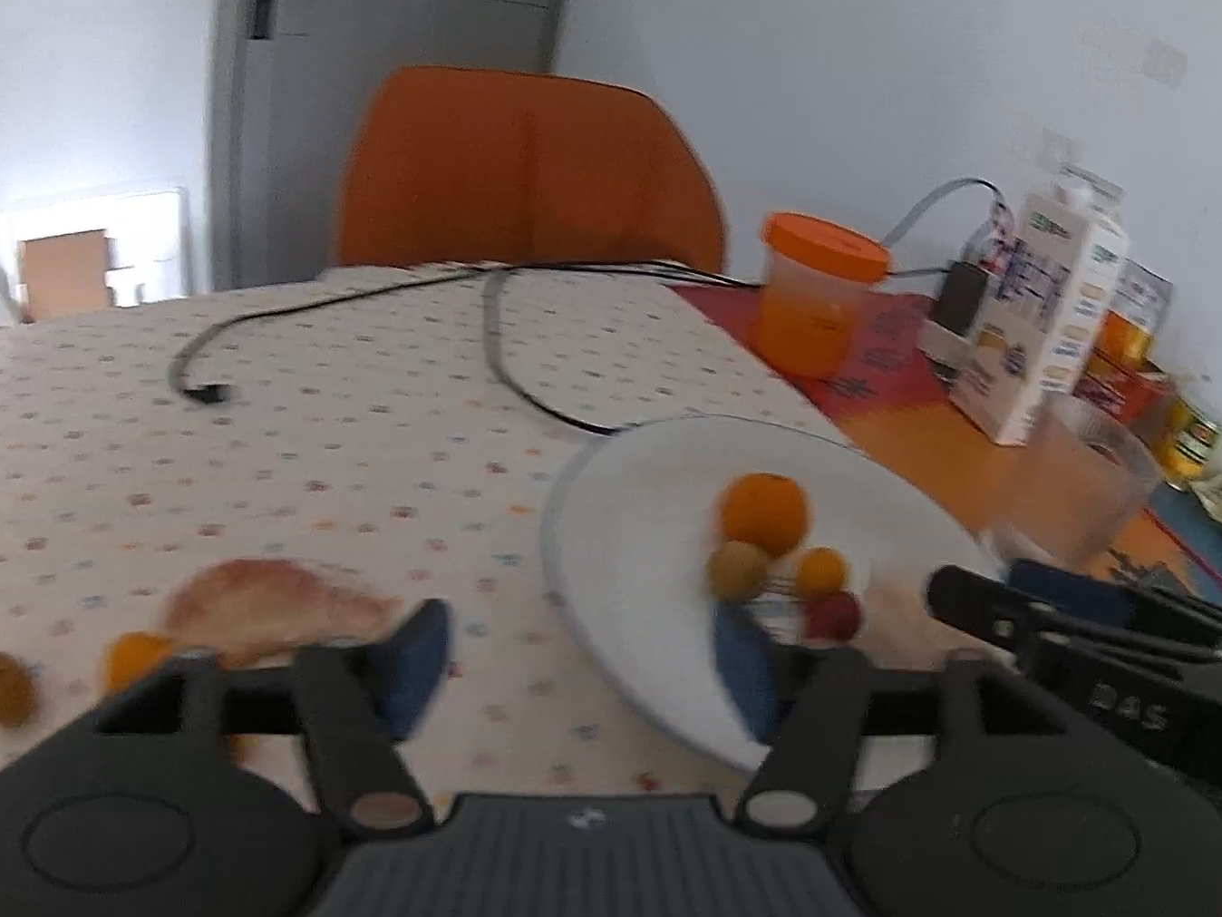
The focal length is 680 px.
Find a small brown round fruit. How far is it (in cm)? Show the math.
Location: (736, 565)
Opposite edges: (707, 571), (769, 571)
Size in pixels = 769 − 707 = 62 px
Physical size ≈ 2.5 cm
Depth = focal length × physical size ÷ size in pixels = 680 × 2.5 ÷ 62 = 27.4 cm
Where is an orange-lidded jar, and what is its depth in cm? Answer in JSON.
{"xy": [821, 270], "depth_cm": 44.1}
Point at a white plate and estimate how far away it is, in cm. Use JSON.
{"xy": [630, 516], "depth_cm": 28.3}
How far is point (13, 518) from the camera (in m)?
0.23
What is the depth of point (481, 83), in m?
0.68
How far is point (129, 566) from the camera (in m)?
0.23
